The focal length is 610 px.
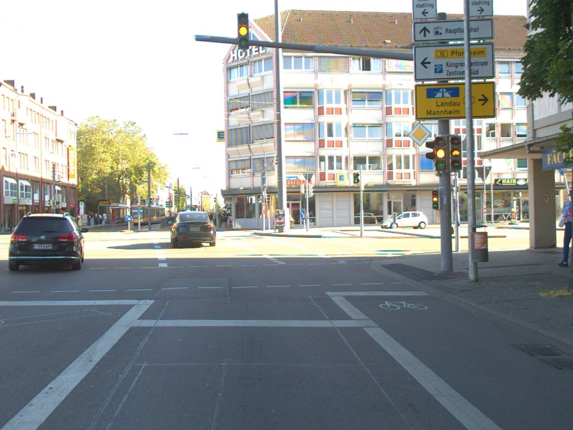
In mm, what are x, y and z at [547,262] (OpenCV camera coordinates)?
(6381, 1113, 14996)

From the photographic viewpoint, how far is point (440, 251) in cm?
2073

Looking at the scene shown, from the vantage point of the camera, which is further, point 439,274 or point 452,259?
point 452,259

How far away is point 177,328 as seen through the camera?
753 centimetres

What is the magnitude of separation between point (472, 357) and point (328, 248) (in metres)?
17.4

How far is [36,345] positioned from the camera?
21.7 ft

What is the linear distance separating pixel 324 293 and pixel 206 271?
186 inches

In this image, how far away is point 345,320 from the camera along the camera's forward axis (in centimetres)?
842

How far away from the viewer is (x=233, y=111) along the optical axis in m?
62.2

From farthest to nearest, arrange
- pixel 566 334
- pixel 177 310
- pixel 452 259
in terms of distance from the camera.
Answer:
1. pixel 452 259
2. pixel 177 310
3. pixel 566 334

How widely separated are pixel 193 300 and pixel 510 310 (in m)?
4.91

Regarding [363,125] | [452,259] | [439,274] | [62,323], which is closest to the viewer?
[62,323]

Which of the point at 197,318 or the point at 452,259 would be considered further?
the point at 452,259

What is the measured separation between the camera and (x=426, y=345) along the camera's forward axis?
271 inches

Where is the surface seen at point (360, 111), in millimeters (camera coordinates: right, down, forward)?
(7193, -9658, 59317)

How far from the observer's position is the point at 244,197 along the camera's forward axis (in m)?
61.1

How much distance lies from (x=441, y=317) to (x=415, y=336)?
1.59 meters

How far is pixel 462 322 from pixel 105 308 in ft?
17.2

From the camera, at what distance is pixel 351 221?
5914cm

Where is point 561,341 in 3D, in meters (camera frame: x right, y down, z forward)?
(3.21, 1.40, 7.17)

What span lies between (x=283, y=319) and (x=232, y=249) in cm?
1564

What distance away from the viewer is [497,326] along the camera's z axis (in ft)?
26.4

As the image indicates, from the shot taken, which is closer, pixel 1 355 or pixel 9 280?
pixel 1 355
